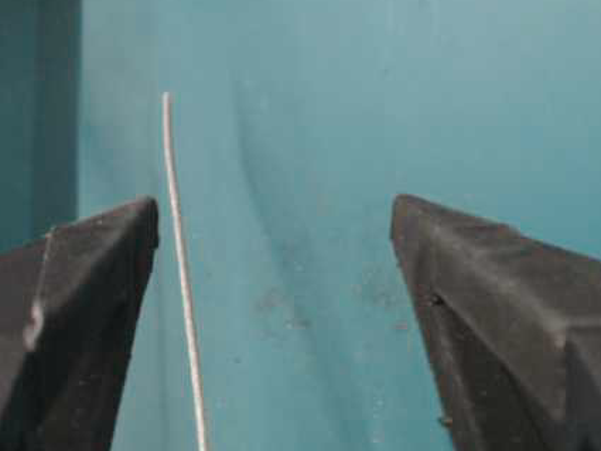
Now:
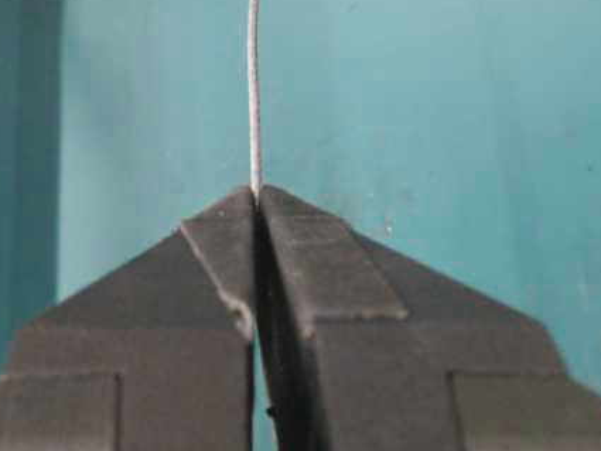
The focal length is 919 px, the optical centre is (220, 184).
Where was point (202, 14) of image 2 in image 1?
[224, 89]
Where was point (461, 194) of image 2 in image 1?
hidden
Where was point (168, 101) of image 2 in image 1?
[190, 181]
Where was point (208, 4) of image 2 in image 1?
[230, 79]
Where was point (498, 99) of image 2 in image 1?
[548, 167]
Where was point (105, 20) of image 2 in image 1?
[122, 99]
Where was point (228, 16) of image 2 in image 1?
[251, 90]
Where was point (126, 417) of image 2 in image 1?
on the gripper
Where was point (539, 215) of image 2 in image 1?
out of view
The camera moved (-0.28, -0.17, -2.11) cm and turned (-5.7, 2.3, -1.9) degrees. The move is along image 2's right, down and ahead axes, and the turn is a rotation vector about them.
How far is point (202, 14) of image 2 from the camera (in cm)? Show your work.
In image 1: (224, 89)
Lens distortion: small
Without the rotation = (224, 89) rotated by (5.7, -2.3, 1.9) degrees = (192, -5)
Disparity in y = -5 - 14 = -19 px
Pixels from centre = -5 - 184 = -189 px
Depth = (focal length × move down - pixels from centre × move ahead) / disparity = (919 × (-0.17) - (-189) × (-2.11)) / (-19) = (-156.23 - 398.79) / (-19) = -555.02 / (-19) = 29.2 cm
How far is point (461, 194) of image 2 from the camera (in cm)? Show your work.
In image 1: hidden, so can't triangulate
Depth by eye ≈ 27.2 cm
